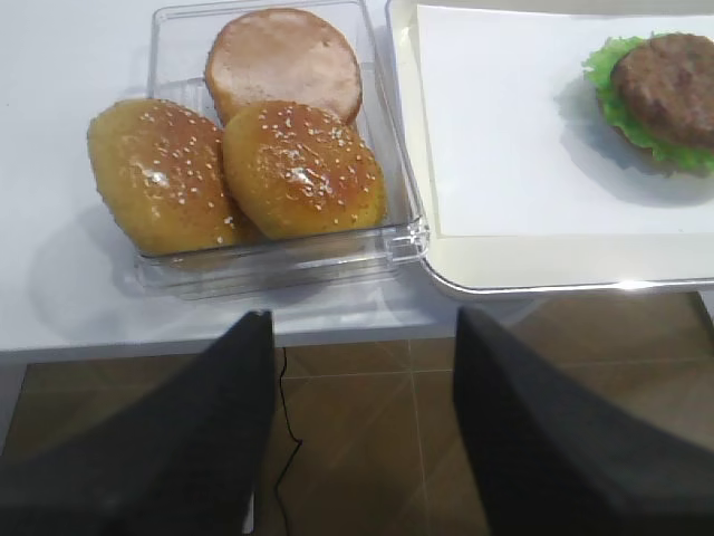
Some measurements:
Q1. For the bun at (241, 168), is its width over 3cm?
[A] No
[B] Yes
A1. B

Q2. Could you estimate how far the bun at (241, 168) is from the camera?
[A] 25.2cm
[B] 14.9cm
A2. A

